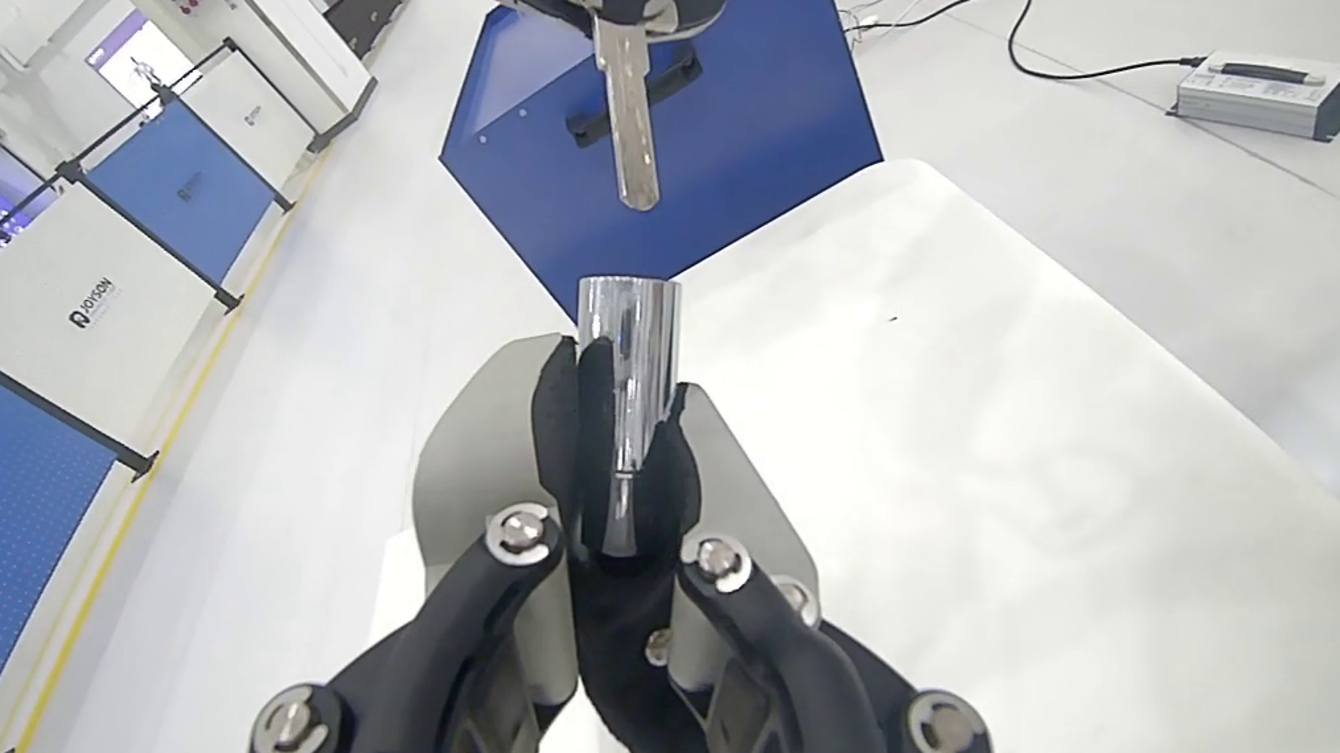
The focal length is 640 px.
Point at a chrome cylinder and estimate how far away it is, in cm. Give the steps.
Location: (628, 317)
Endpoints: (628, 278), (628, 556)
Apparent size = 556 - 278 = 278 px
Real size ≈ 5.1 cm
Distance from the camera = focal length × real size / apparent size = 640 × 5.1 / 278 = 11.7 cm
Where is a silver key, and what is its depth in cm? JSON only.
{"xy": [623, 46], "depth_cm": 12.2}
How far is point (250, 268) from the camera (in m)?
4.42
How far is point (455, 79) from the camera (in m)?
4.61
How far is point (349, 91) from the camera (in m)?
5.91
